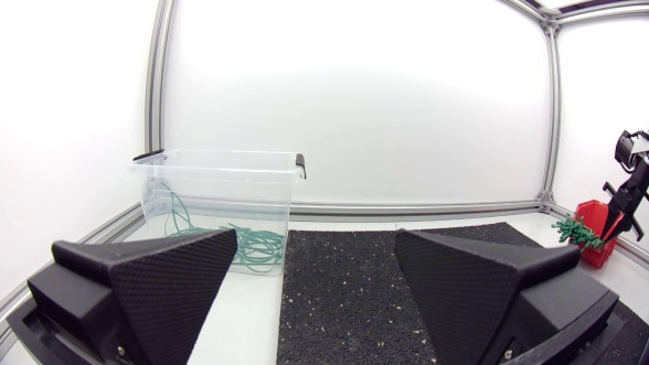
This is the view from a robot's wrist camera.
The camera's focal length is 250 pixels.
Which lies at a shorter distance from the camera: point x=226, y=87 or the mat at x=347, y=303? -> mat at x=347, y=303
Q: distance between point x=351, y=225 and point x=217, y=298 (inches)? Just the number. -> 14.6
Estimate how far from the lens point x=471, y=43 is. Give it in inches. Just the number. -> 22.6
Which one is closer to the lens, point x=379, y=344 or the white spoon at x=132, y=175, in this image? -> white spoon not found
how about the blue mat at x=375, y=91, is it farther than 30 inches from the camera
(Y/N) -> not in the image
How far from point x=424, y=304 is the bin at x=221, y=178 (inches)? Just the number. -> 11.6
